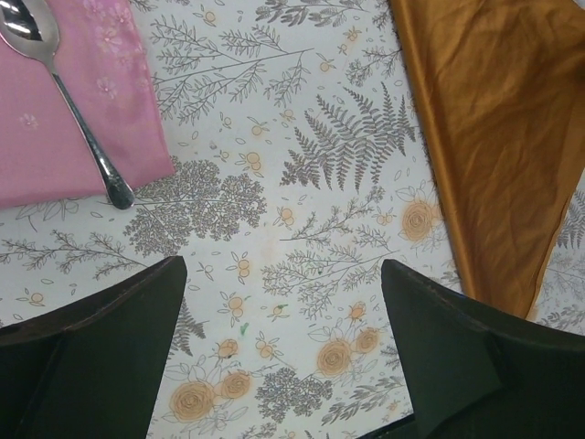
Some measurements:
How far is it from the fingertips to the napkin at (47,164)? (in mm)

211 mm

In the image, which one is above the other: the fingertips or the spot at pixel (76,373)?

the fingertips

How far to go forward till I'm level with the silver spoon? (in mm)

162 mm

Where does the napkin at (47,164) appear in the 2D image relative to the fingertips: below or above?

above

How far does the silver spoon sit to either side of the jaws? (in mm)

167 mm to the left

